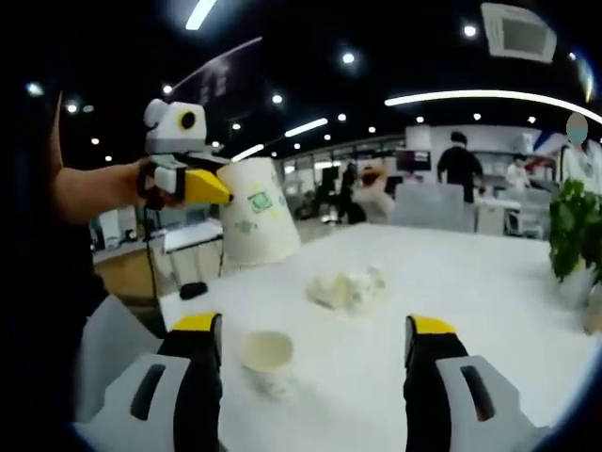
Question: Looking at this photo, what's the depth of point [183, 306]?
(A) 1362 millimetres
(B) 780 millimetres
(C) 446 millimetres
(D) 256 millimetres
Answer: (C)

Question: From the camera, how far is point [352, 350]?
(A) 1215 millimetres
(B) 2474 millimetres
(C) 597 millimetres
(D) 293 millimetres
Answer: (D)

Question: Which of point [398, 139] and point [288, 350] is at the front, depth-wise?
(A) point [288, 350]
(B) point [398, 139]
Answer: (A)

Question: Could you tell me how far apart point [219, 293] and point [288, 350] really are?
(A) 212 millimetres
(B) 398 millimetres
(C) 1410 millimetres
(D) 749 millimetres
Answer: (B)

